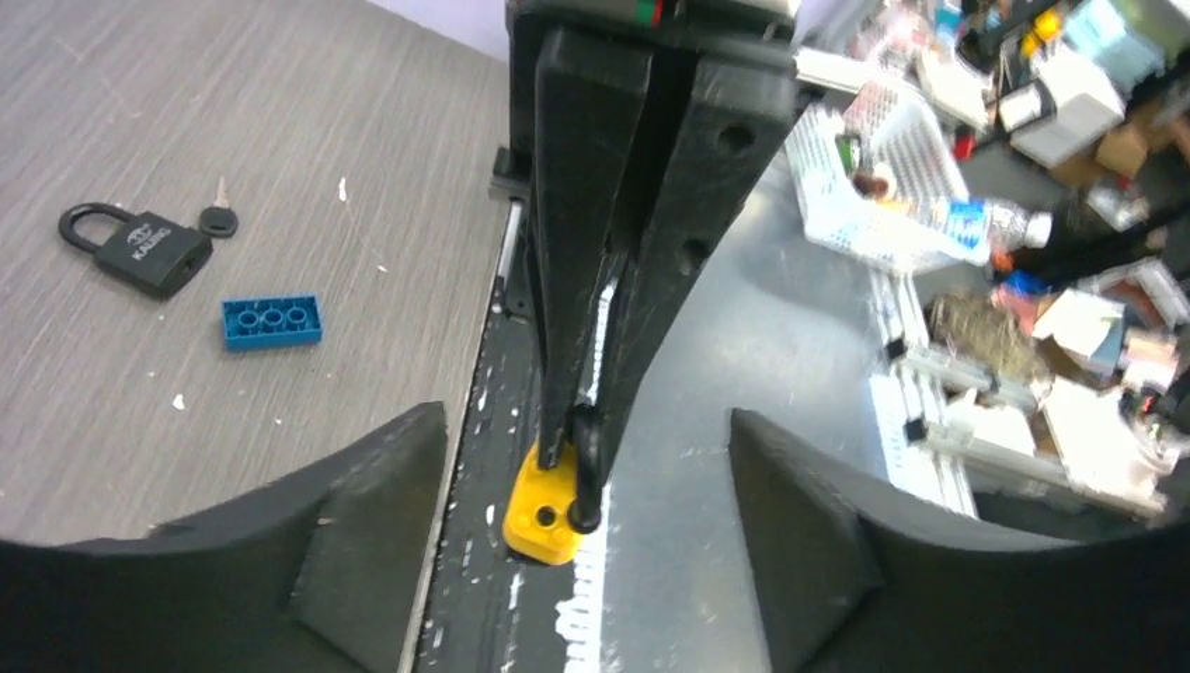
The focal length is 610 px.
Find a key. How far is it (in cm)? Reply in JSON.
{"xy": [219, 219], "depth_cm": 47.8}
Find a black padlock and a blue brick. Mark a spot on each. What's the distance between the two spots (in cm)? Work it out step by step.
Black padlock: at (135, 250), depth ≈ 42.2 cm
Blue brick: at (270, 318), depth ≈ 44.8 cm
Offset in the image plane ≈ 9.5 cm
Depth offset = 44.8 − 42.2 = 2.6 cm
Straight-line distance = √(offset in the image plane² + depth offset²) = √(9.5² + 2.6²) = 9.8 cm
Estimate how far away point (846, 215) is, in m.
0.765
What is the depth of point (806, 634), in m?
0.090
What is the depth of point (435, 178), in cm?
60.2
